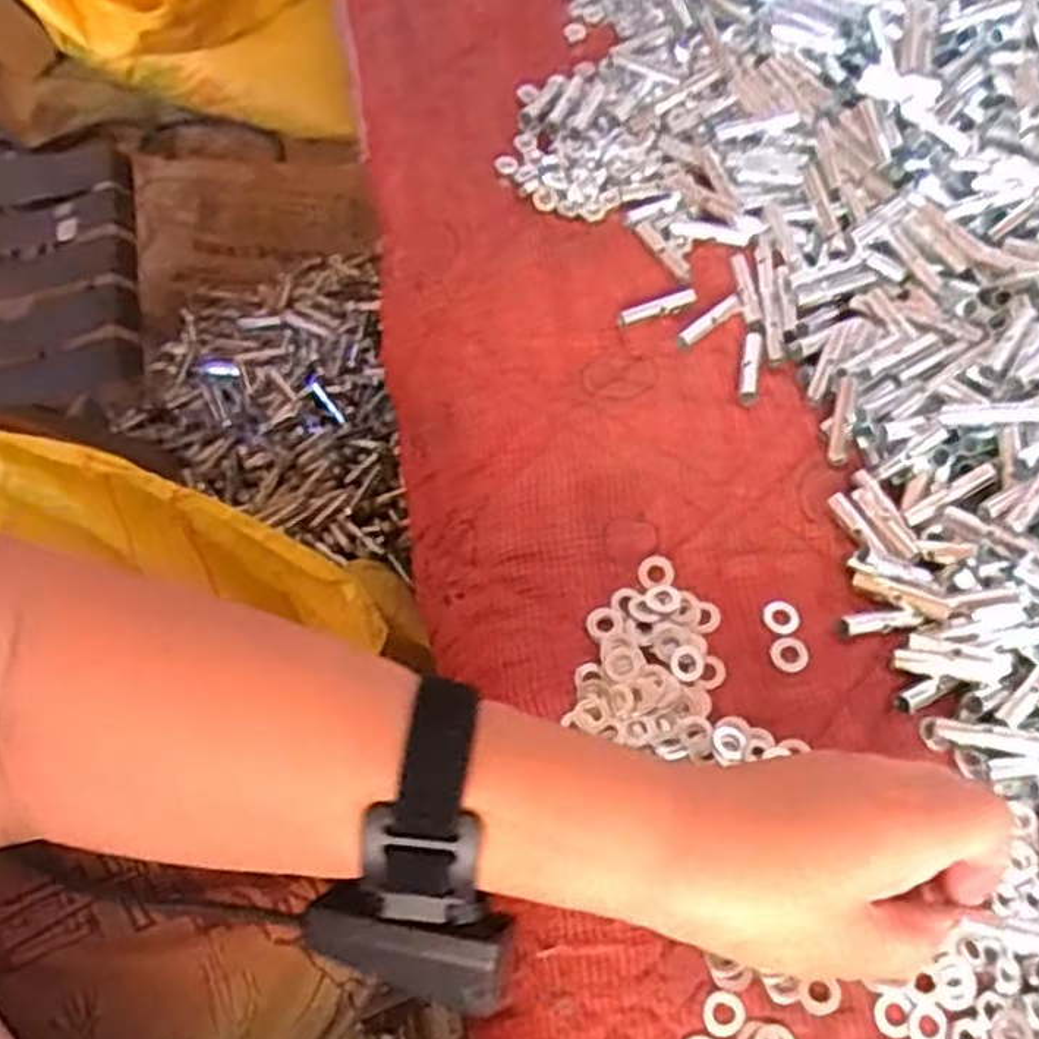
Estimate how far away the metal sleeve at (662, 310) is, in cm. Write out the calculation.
Edges: (618, 322), (696, 294)
Real span ≈ 4.4 cm
Span in the image = √((696 − 618)² + (322 − 294)²) = 83 px
Focal length ≈ 940 px
Depth = focal length × real span / span in the image = 940 × 4.4 / 83 = 49.8 cm
